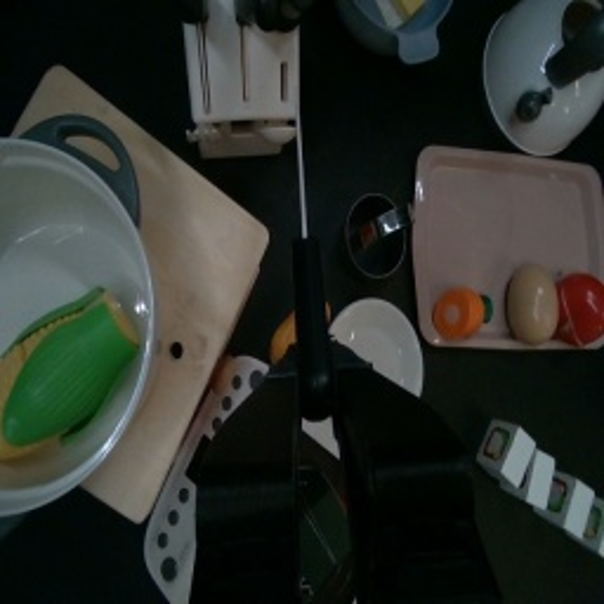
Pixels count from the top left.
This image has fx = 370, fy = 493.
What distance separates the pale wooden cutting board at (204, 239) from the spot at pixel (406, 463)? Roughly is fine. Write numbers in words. seven inches
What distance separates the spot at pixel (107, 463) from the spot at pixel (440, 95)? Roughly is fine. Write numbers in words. fifteen inches
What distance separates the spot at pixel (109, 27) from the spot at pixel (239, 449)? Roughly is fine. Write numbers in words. fourteen inches
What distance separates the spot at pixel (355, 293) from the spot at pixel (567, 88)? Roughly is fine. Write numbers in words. ten inches
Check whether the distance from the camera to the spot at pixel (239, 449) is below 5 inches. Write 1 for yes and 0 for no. 1
